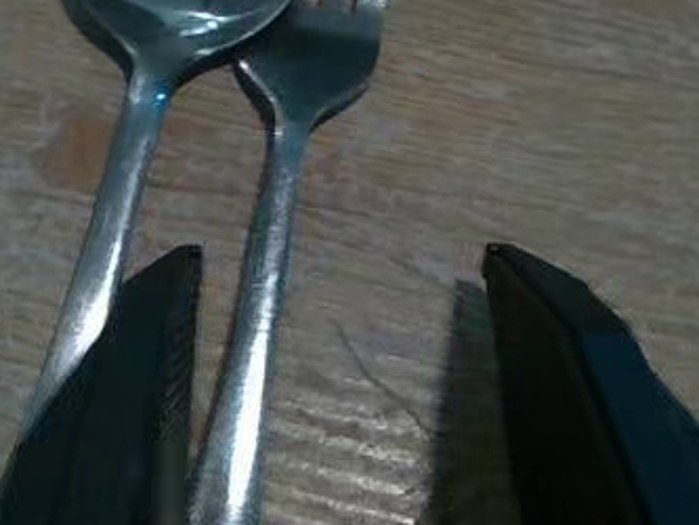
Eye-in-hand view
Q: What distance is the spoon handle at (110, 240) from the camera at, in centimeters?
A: 10.9
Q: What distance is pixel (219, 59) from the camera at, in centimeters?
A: 12.4
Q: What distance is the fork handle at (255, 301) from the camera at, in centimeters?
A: 10.8
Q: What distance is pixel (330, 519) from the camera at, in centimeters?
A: 9.8
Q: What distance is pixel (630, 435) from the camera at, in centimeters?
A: 7.8
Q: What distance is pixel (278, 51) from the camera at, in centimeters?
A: 12.7
